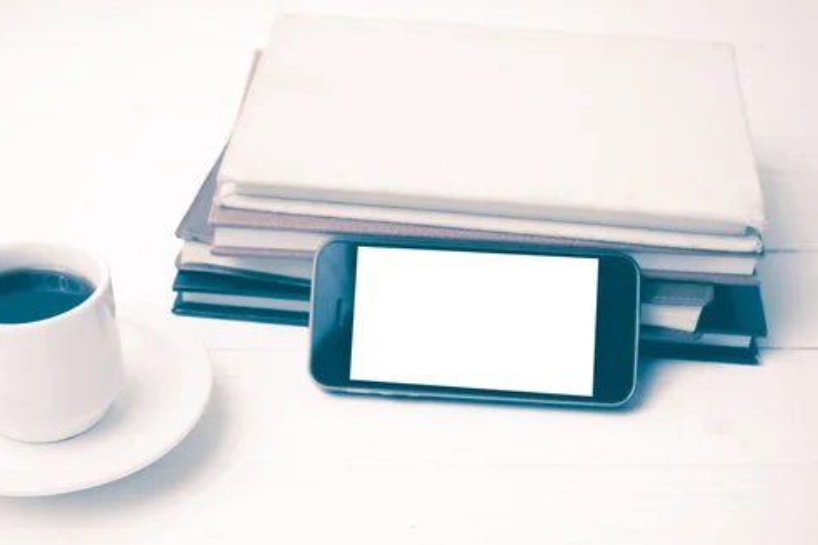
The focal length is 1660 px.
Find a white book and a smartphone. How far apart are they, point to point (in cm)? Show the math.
White book: at (498, 132), depth ≈ 75.1 cm
Smartphone: at (475, 322), depth ≈ 72.3 cm
Difference in the image plane ≈ 8.6 cm
Depth difference = 75.1 − 72.3 = 2.8 cm
Distance = √(difference in the image plane² + depth difference²) = √(8.6² + 2.8²) = 9.0 cm
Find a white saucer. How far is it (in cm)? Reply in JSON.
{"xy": [82, 455], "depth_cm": 67.3}
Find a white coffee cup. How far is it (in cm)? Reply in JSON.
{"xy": [25, 354], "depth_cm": 64.6}
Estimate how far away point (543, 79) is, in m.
0.797
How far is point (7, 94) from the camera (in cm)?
97.9
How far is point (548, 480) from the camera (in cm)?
69.6
